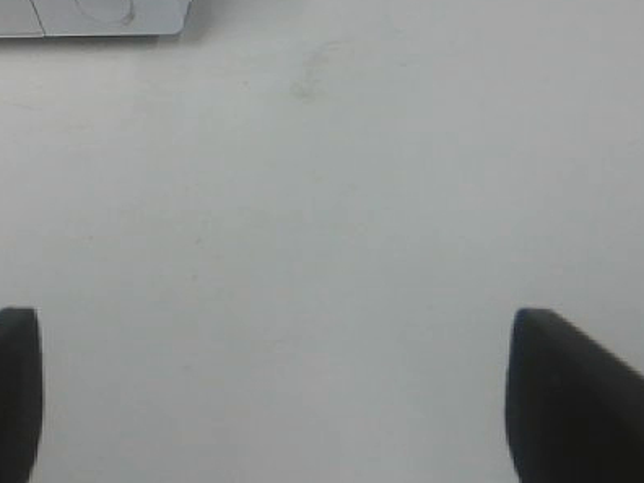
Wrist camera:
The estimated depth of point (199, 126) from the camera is 19in.
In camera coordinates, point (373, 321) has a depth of 16in.
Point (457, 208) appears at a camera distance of 18in.
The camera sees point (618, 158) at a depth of 18in.
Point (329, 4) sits 22in from the camera.
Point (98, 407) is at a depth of 15in.
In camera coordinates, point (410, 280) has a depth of 17in.
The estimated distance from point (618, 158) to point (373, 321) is 7in.
